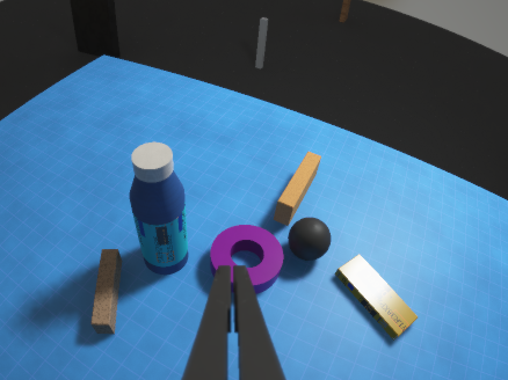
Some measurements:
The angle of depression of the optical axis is 46°.
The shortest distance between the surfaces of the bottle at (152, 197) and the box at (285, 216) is 4 inches.
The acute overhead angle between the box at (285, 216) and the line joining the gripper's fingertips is 61°.
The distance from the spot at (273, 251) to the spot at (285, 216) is 2 inches.
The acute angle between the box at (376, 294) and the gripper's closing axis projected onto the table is 58°.
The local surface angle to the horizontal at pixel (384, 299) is 0°.
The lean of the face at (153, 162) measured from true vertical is 88°.
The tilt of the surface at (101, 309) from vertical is 90°.
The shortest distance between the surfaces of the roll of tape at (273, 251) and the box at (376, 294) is 2 inches.
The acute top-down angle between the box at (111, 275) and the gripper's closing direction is 86°.
